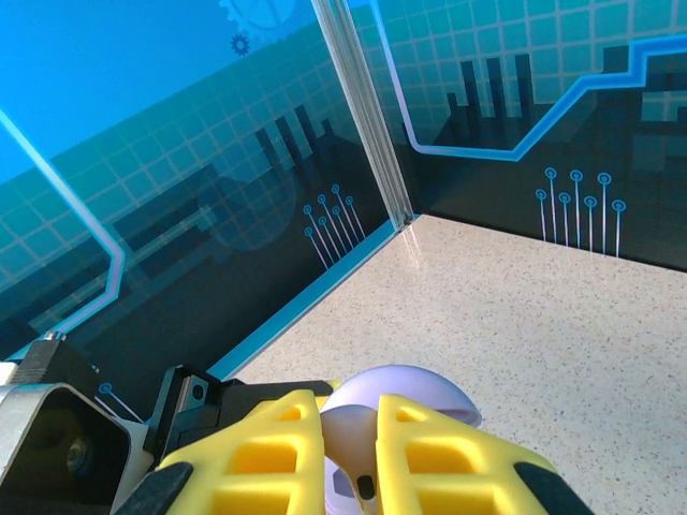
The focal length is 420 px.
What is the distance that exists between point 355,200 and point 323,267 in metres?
0.154

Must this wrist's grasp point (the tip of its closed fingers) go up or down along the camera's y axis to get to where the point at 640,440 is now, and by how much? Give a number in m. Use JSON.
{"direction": "down", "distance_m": 0.143}

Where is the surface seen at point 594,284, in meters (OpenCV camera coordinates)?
(0.348, 0.032, 0.583)

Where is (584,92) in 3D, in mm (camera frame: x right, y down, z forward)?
(295, -208, 512)

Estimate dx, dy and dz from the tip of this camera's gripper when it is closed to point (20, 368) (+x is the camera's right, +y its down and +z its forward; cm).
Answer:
(-8.7, -0.6, 1.7)

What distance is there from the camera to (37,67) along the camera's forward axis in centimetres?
50.6

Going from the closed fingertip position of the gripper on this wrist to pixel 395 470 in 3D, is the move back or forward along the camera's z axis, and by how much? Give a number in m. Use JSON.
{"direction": "back", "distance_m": 0.032}

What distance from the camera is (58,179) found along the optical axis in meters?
0.549

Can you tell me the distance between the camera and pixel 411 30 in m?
0.645

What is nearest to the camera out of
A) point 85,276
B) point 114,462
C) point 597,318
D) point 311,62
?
point 114,462

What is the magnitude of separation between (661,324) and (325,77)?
2.074ft

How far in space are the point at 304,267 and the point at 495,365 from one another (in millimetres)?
417

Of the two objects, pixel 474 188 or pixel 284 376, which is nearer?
pixel 284 376

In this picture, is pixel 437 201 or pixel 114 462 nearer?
pixel 114 462

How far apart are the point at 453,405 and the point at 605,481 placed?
397mm

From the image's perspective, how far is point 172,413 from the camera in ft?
0.520

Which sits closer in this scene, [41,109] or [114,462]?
[114,462]

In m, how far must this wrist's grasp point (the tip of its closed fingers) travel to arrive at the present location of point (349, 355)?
0.560

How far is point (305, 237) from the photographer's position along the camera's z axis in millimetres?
813

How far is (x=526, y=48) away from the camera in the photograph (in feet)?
1.750

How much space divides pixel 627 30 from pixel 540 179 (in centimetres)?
22.5

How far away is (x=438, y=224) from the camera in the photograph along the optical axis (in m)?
0.833

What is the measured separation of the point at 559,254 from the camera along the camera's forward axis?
651mm

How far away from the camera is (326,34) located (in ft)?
2.363

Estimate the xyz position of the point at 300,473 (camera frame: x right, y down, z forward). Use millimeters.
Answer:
(-7, 31, 61)

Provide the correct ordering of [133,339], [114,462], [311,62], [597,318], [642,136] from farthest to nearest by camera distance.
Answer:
[311,62]
[133,339]
[597,318]
[642,136]
[114,462]

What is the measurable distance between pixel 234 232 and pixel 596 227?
0.567m
